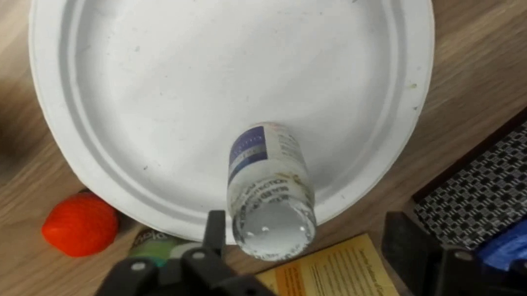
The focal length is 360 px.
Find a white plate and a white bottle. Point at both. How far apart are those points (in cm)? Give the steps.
White plate: pixel (162, 72), depth ≈ 21.2 cm
White bottle: pixel (269, 186), depth ≈ 16.5 cm
Offset in the image plane ≈ 8.9 cm
Depth offset = 21.2 − 16.5 = 4.7 cm
Total distance = √(offset in the image plane² + depth offset²) = √(8.9² + 4.7²) = 10.1 cm
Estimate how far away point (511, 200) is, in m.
0.196
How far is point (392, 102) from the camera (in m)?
0.208
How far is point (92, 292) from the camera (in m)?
0.305
